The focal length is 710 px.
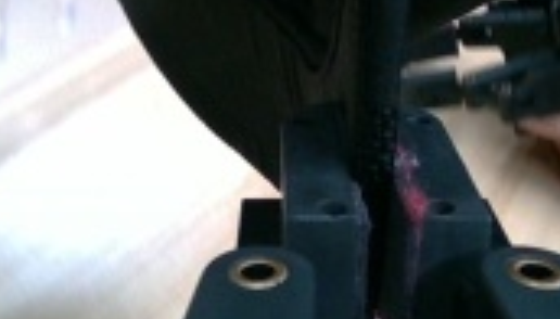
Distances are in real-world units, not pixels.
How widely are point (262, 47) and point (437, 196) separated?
0.177 ft

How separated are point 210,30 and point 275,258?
7.2 cm

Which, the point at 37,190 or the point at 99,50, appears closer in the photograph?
the point at 37,190

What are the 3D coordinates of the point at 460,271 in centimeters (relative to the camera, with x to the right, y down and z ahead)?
(2.0, 1.3, 8.0)

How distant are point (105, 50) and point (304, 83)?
0.243 meters

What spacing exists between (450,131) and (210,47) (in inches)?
11.40

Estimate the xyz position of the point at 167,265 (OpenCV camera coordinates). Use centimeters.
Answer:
(-4.5, 4.2, 28.6)

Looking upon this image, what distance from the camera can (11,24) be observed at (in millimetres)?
277

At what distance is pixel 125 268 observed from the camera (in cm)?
27.8

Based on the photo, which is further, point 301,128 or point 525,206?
point 525,206

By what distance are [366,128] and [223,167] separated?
0.801 feet

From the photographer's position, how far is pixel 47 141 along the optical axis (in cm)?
30.0

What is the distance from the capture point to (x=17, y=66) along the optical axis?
302 mm

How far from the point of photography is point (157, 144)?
322mm

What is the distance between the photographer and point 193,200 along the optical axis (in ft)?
1.020

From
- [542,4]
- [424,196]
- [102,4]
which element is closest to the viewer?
[424,196]

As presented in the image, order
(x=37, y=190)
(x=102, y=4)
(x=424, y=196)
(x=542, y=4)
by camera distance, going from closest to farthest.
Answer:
(x=424, y=196), (x=37, y=190), (x=102, y=4), (x=542, y=4)

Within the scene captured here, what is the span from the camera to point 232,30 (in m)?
0.129

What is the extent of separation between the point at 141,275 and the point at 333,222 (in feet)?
0.696

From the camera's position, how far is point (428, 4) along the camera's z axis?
94mm

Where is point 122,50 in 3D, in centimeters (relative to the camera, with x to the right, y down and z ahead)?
(-7.8, -5.4, 34.9)

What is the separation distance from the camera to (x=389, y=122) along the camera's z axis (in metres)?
0.088

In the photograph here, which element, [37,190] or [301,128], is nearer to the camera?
[301,128]
